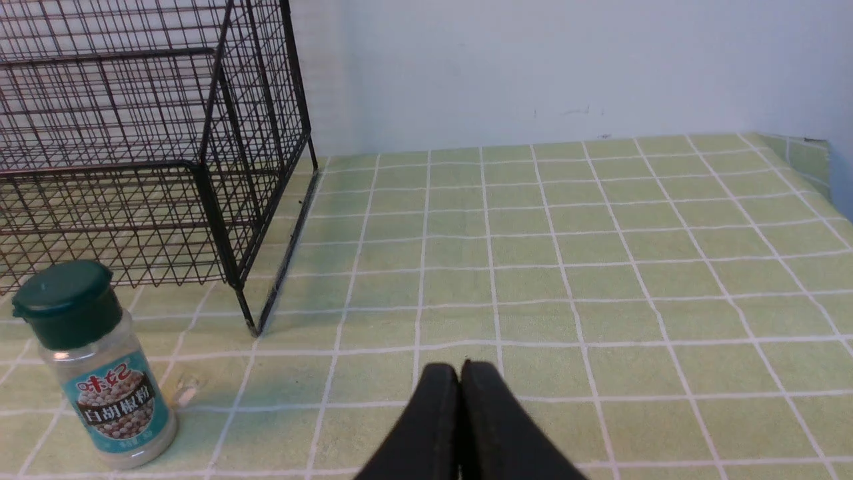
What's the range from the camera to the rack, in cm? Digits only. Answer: 57.0
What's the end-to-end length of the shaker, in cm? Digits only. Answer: 10.6
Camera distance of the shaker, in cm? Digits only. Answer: 26.9
